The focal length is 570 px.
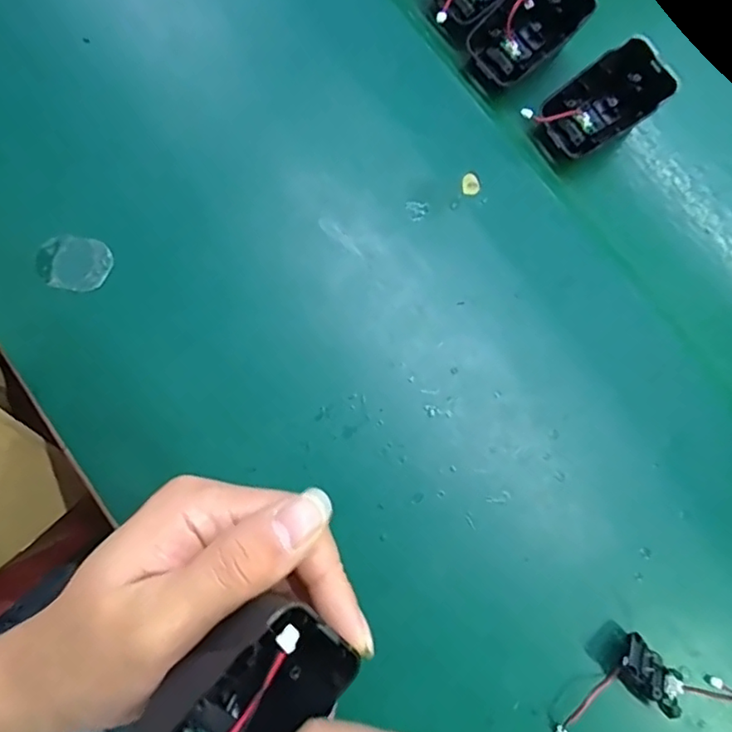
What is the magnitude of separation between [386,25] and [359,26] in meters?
0.02

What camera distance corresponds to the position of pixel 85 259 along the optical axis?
0.30m

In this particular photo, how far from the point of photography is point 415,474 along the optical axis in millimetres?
294

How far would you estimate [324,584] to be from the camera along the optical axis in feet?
0.60

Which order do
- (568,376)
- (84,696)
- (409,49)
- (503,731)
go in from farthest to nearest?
(409,49) → (568,376) → (503,731) → (84,696)

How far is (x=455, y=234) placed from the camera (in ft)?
1.06

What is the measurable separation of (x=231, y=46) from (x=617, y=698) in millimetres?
407

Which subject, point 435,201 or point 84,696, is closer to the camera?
point 84,696

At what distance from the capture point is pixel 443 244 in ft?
1.06

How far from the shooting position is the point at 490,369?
0.31m

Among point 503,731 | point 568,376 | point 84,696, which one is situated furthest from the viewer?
point 568,376

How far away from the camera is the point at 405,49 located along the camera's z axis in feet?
1.16

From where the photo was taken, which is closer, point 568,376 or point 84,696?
point 84,696

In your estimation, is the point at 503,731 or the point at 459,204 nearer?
the point at 503,731

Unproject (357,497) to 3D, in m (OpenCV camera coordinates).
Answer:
(-0.004, 0.066, 0.288)

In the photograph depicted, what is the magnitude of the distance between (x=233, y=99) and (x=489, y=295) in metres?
0.19

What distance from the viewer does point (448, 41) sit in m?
0.36

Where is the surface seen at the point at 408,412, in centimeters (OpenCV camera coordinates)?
(2.2, 2.4, 30.1)

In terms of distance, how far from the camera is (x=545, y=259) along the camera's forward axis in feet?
1.08

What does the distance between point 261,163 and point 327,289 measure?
0.09 m

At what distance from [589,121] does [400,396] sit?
0.668 ft

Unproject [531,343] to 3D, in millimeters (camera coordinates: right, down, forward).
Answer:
(91, -13, 315)

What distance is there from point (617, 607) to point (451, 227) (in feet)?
0.71
